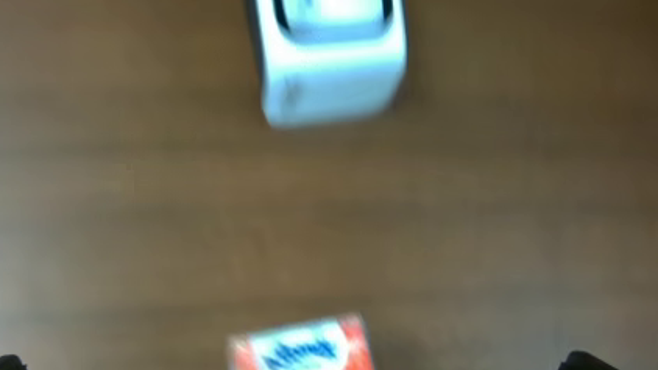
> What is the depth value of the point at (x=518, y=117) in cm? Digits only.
38.1
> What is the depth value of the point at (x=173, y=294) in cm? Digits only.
29.2
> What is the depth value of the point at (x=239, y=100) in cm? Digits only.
33.7
